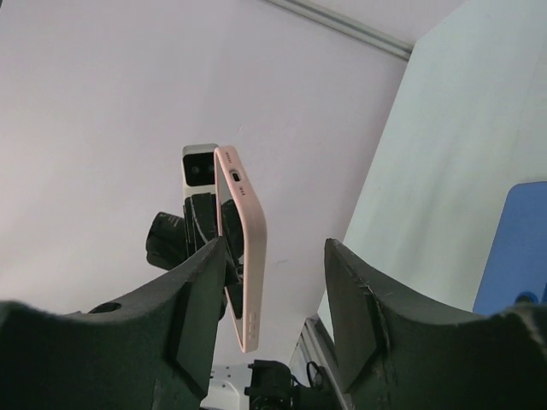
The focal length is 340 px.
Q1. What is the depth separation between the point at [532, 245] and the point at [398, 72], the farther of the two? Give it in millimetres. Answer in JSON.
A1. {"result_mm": 540}

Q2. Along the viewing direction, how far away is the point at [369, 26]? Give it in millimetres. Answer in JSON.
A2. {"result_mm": 787}

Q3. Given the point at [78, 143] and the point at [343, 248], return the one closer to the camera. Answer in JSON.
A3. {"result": "point at [343, 248]"}

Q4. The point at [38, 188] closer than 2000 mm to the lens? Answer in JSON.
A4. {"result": true}

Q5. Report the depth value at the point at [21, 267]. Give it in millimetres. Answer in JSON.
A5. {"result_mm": 799}

